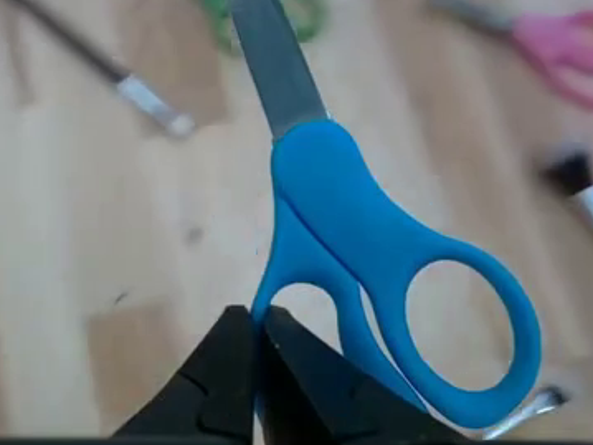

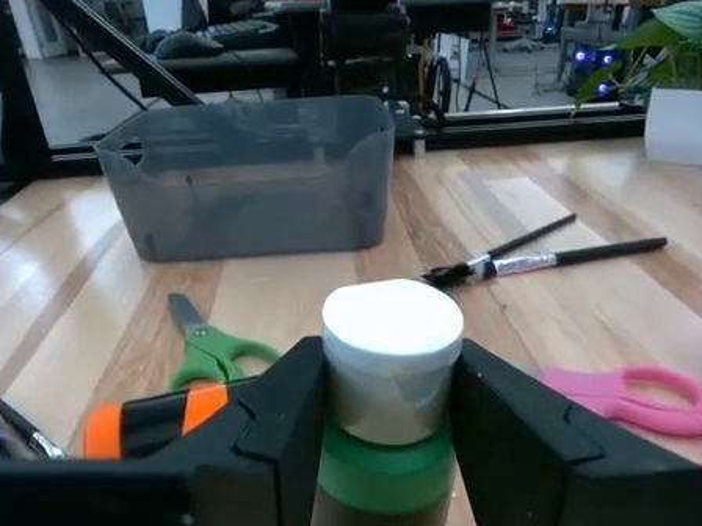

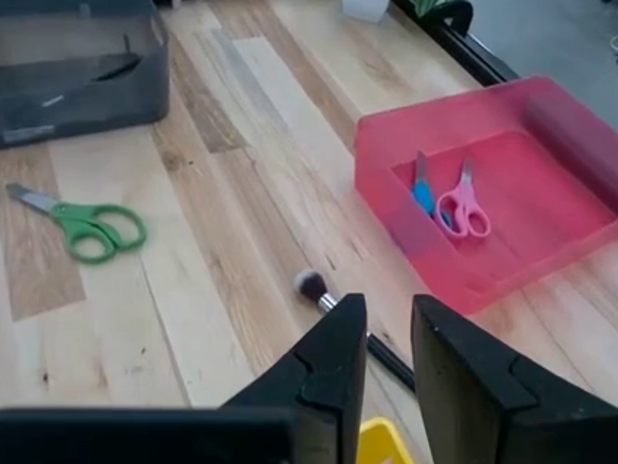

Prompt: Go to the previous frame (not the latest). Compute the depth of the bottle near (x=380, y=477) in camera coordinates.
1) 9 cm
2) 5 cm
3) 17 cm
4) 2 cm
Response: 1

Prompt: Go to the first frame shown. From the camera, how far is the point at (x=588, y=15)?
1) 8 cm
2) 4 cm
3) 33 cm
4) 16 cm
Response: 3

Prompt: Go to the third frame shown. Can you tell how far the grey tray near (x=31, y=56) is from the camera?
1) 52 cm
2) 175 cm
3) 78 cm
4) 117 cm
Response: 1

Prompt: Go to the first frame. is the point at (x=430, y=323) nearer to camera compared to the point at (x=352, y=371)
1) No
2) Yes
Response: 1

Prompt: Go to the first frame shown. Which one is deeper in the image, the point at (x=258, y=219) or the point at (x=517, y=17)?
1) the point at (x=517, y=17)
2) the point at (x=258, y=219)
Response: 1

